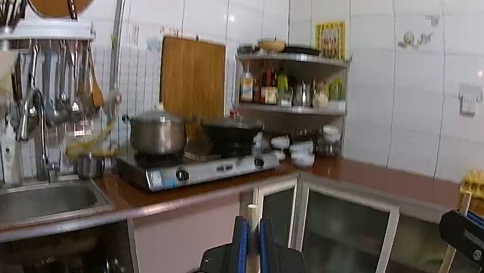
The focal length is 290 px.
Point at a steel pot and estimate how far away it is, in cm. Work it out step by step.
Location: (157, 133)
Edges: (154, 110), (160, 155)
Apparent size = √((160 − 154)² + (155 − 110)²) = 45 px
Actual size ≈ 18.3 cm
Distance = focal length × actual size ÷ apparent size = 290 × 18.3 ÷ 45 = 117.9 cm
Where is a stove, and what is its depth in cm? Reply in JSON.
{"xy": [149, 173], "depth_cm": 97.6}
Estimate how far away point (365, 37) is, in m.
1.707
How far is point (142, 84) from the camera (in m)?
1.392
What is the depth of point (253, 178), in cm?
131.6
